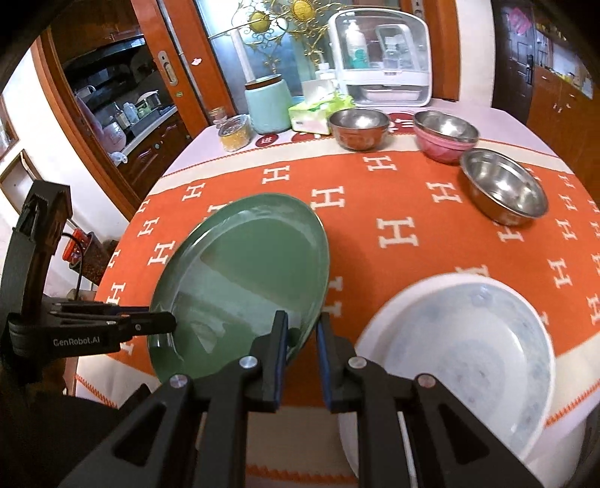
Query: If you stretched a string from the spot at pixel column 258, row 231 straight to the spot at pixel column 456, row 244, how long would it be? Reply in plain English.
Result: I get 8.7 inches.
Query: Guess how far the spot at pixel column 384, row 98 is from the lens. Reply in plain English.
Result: I'd say 18.6 inches.
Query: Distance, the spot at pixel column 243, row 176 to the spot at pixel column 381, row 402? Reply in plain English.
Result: Close to 16.0 inches.
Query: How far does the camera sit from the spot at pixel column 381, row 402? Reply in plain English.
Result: Looks like 2.2 inches.
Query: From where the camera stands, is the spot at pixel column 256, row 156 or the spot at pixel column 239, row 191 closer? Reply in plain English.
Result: Pretty sure it's the spot at pixel column 239, row 191.
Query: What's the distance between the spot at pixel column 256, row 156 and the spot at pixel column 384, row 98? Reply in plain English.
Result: It comes to 15.1 inches.
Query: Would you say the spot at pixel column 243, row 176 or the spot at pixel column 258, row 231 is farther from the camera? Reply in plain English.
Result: That would be the spot at pixel column 243, row 176.
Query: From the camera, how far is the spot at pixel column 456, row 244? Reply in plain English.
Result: Roughly 8.8 inches.
